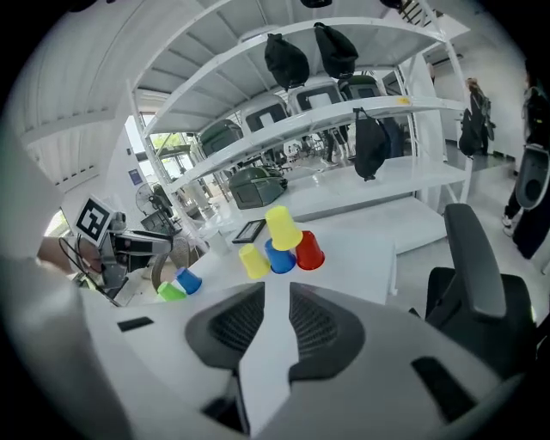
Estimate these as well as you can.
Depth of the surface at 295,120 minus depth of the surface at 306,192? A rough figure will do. -335 millimeters
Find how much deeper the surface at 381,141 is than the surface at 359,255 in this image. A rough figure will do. 83 millimeters
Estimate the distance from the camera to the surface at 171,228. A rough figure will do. 3015 millimeters
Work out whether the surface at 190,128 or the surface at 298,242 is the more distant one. the surface at 190,128
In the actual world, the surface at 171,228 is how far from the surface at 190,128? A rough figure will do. 3254 millimeters
